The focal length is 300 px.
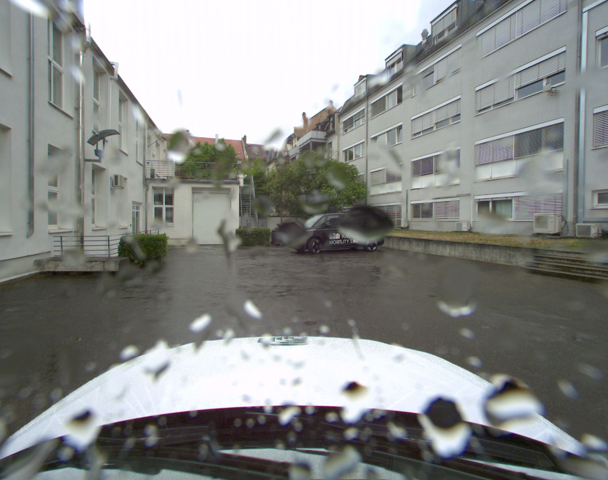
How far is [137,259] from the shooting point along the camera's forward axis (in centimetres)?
980

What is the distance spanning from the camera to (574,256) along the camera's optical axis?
8.97 meters

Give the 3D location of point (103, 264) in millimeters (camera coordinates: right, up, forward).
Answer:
(-4970, -609, 7104)

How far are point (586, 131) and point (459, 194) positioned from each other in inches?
253

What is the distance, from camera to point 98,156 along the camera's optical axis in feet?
35.7

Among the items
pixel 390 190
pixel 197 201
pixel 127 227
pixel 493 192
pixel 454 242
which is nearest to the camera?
pixel 454 242

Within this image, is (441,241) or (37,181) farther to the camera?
(441,241)

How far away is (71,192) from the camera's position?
29.6 feet

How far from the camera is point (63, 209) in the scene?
354 inches

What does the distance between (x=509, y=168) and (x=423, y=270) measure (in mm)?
10975

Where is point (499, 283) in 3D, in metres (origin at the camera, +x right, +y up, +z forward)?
(4.63, -1.00, 7.77)

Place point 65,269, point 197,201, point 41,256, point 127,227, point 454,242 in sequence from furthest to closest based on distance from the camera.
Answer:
point 197,201
point 127,227
point 454,242
point 65,269
point 41,256

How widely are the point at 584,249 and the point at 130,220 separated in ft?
58.3

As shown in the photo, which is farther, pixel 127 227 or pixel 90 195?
pixel 127 227

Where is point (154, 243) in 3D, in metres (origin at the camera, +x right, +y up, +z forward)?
(-4.48, -0.11, 8.67)

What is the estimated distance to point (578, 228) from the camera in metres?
13.3

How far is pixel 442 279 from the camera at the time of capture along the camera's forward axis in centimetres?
802

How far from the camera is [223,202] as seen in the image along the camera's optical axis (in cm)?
1940

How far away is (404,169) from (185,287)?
17.8 meters

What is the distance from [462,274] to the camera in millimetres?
8806

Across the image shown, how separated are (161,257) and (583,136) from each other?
56.2ft

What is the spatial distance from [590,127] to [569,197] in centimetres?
283

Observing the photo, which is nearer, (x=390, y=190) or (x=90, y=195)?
(x=90, y=195)
